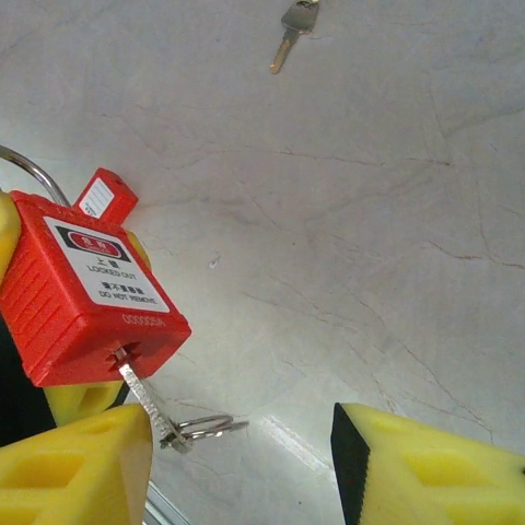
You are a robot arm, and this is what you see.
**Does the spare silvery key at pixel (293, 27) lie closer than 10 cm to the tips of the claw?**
nope

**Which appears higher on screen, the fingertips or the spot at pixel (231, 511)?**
the fingertips

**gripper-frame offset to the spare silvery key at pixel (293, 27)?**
right 3.7 cm, up 8.9 cm and forward 26.9 cm

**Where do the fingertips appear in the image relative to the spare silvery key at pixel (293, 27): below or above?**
below

